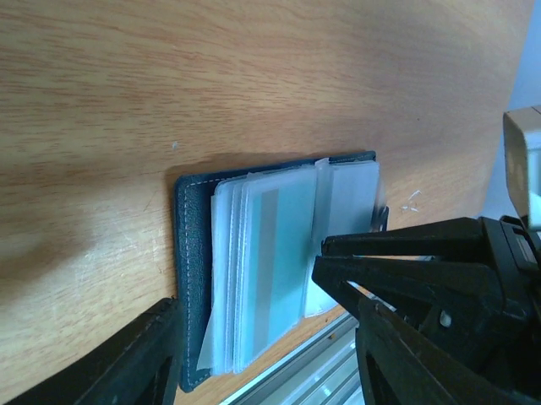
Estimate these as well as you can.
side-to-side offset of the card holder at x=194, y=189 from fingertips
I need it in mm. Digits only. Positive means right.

-30

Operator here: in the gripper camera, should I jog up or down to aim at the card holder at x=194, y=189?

up

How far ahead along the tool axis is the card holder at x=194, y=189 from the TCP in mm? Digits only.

45

